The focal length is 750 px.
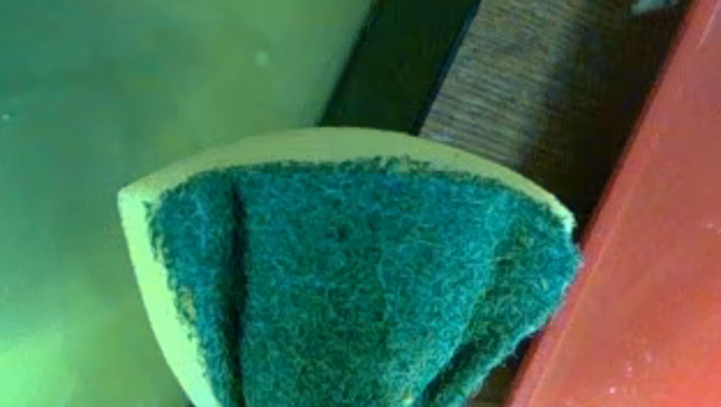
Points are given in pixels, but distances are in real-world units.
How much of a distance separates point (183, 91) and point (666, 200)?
0.355 ft

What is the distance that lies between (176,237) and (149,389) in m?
0.08

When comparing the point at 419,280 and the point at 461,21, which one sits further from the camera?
the point at 461,21

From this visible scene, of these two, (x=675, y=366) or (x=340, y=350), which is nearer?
(x=340, y=350)

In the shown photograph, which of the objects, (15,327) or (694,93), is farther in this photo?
(694,93)

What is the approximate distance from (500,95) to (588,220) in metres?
0.04

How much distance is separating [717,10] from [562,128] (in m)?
0.04

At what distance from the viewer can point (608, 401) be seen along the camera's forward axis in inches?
6.93

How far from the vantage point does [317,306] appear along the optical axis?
7.9cm

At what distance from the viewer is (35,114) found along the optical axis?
13.8 cm

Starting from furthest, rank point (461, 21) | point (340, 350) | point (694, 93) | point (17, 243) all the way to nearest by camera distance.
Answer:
point (694, 93)
point (17, 243)
point (461, 21)
point (340, 350)

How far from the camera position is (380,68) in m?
0.14

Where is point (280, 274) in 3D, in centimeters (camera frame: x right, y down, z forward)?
(-0.9, 0.8, 8.0)

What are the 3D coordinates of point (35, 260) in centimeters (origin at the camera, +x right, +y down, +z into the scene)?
(-6.3, 1.1, 14.2)

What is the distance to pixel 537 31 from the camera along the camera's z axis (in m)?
0.16

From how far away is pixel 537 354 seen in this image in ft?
0.56

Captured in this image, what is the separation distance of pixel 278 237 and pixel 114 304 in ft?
0.26

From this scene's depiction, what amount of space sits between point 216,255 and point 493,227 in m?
0.03

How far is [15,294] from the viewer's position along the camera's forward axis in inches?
5.61

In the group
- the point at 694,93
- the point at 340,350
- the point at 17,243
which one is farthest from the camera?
the point at 694,93

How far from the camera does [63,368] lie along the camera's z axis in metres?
0.15

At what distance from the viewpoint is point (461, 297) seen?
8.3 centimetres

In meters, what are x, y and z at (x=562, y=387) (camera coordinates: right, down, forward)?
(0.046, 0.042, 0.173)
